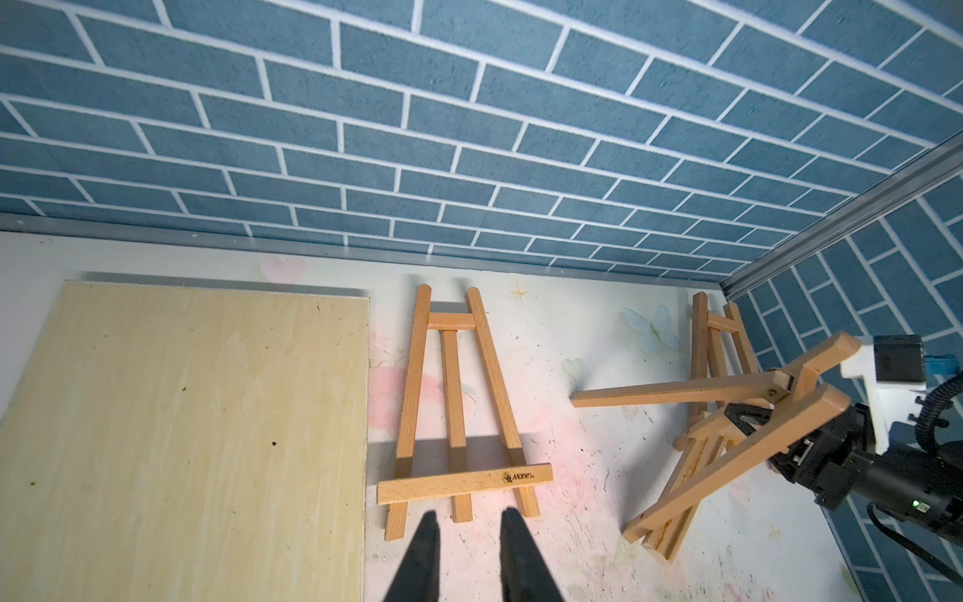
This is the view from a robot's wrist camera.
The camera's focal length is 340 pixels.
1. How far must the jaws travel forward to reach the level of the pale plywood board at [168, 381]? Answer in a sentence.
Measured along the approach axis, the fingertips are short of the pale plywood board by 218 millimeters.
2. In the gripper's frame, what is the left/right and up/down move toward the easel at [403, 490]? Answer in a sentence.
In the tool frame, pointing the fingers straight at the easel at [403, 490] calls for a shift of 66 millimeters to the left and 201 millimeters down.
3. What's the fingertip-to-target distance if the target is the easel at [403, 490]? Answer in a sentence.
The separation between the fingertips and the easel at [403, 490] measures 269 millimeters.
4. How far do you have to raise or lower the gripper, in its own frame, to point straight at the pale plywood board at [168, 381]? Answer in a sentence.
The up/down move of the end effector in its own frame that lines it up with the pale plywood board at [168, 381] is 116 millimeters down.
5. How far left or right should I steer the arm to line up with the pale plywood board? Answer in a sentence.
The side offset from the fingertips to the pale plywood board works out to 306 millimeters to the left.
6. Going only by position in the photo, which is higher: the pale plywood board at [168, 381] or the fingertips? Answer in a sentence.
In the photo, the pale plywood board at [168, 381] appears higher than the fingertips.
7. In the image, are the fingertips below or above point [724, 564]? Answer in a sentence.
The fingertips appear above point [724, 564] in the image.
